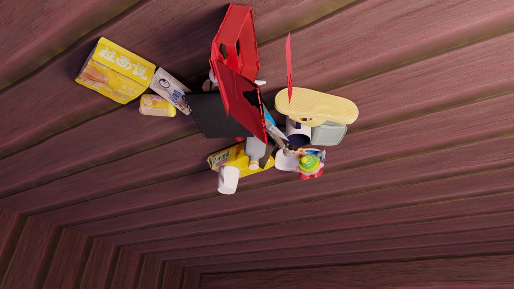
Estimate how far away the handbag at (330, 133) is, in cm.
119.9
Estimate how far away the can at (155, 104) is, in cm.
115.9
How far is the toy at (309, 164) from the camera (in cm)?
137.4
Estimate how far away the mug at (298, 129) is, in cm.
116.7
